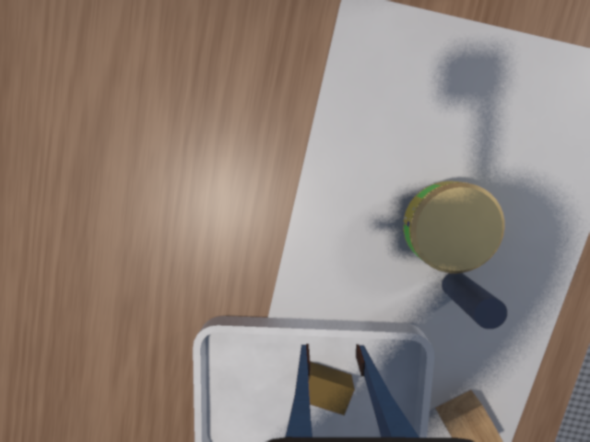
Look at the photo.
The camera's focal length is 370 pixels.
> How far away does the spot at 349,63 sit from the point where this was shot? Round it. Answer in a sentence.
Along the camera's viewing axis, the spot at 349,63 is 0.35 metres out.
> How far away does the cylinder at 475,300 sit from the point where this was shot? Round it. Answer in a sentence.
Along the camera's viewing axis, the cylinder at 475,300 is 0.31 metres out.
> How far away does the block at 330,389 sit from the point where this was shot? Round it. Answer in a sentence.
Along the camera's viewing axis, the block at 330,389 is 0.37 metres out.
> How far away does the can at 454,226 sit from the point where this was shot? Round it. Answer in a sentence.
Along the camera's viewing axis, the can at 454,226 is 0.33 metres out.
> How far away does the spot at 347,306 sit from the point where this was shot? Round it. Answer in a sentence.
Along the camera's viewing axis, the spot at 347,306 is 0.39 metres out.
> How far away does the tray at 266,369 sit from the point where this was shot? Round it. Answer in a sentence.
Along the camera's viewing axis, the tray at 266,369 is 0.40 metres out.
